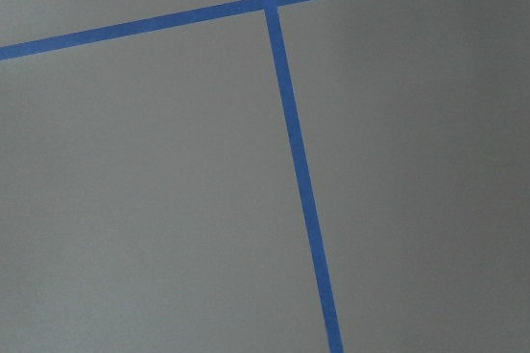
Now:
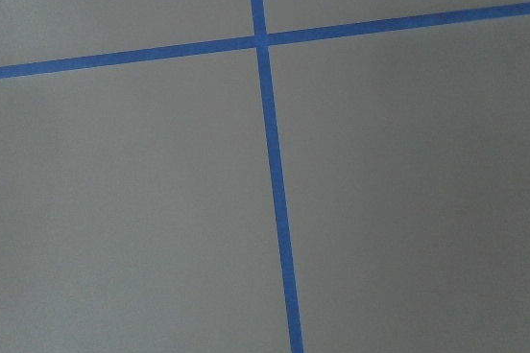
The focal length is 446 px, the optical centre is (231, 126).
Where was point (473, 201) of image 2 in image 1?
[509, 160]
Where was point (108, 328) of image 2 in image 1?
[126, 325]
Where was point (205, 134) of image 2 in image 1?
[215, 108]
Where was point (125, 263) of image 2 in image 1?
[138, 254]
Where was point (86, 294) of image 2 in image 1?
[99, 291]
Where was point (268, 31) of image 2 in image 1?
out of view
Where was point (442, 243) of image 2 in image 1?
[478, 206]
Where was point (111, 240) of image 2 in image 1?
[122, 230]
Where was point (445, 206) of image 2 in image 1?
[480, 167]
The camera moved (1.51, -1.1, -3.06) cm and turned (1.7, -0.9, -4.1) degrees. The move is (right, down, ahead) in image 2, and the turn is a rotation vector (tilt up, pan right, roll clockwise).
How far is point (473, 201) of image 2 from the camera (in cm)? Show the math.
In image 1: (509, 160)
Lens distortion: small
Corrected for the turn = (509, 160) rotated by (-1.7, 0.9, 4.1) degrees = (516, 194)
Parallax in x = 516 - 473 = 43 px
Pixels from centre = 516 - 231 = 285 px
Depth = (focal length * move right - pixels from centre * move ahead) / parallax = (446 * 1.51 - 285 * (-3.06)) / 43 = (673.46 - (-872.1)) / 43 = 1545.56 / 43 = 35.9 cm
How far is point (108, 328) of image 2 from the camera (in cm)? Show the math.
In image 1: (126, 325)
Lens distortion: small
Corrected for the turn = (126, 325) rotated by (-1.7, 0.9, 4.1) degrees = (117, 332)
Parallax in x = 117 - 108 = 9 px, too small to triangulate
Depth ≈ 37.5 cm
